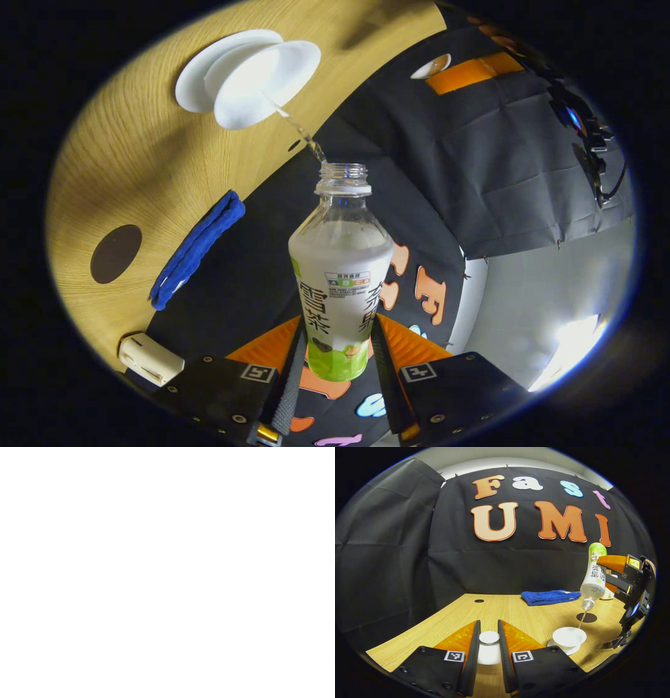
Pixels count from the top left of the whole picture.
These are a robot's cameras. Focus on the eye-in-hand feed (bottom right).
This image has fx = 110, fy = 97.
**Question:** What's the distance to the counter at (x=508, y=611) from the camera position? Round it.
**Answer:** Around 49 cm.

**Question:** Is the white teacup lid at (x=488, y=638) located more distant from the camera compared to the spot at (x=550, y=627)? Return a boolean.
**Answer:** False

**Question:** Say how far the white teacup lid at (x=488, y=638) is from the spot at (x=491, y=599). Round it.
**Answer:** Around 57 cm.

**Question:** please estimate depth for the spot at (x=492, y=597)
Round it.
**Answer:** Around 69 cm.

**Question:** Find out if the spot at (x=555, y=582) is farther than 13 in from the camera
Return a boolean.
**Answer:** True

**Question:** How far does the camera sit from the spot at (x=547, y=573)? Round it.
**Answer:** Around 70 cm.

